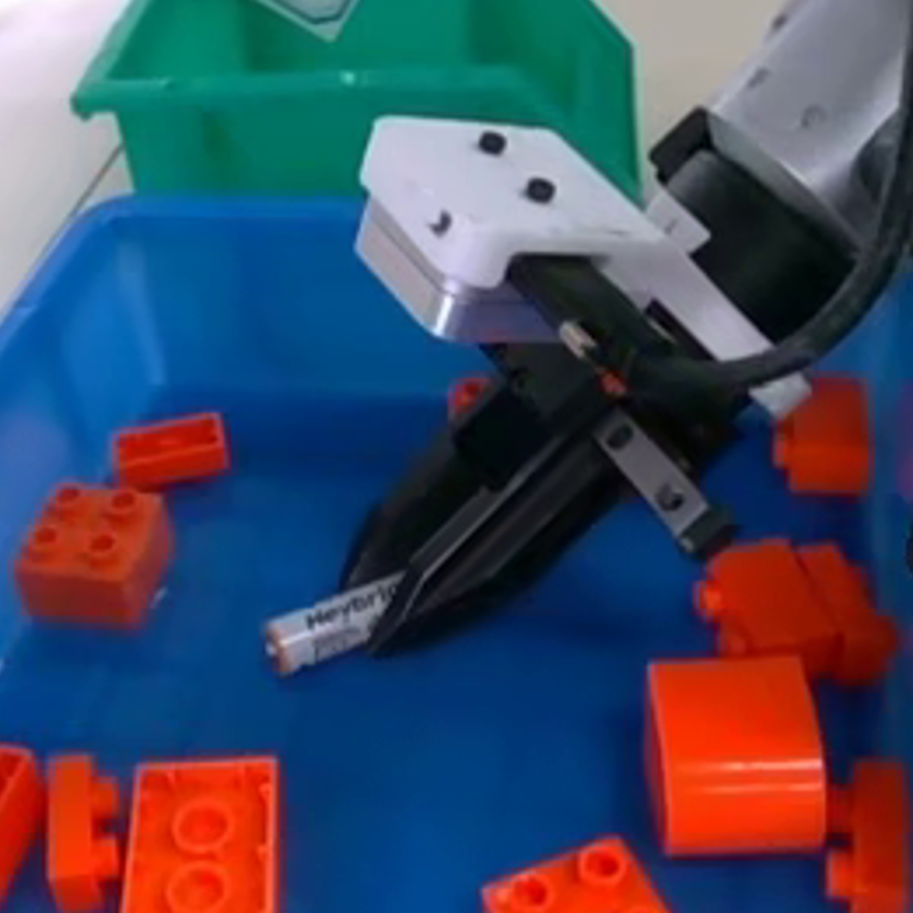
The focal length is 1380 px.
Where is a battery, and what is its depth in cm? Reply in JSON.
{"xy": [327, 631], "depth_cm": 31.5}
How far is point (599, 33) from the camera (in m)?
0.479
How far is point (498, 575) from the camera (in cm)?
30.6
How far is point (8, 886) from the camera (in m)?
0.284
